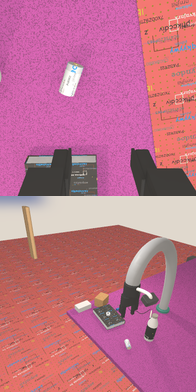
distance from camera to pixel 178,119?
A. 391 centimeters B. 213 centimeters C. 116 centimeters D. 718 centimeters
C
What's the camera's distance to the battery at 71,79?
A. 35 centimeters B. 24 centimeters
A
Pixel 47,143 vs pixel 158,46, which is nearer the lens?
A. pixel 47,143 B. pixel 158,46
A
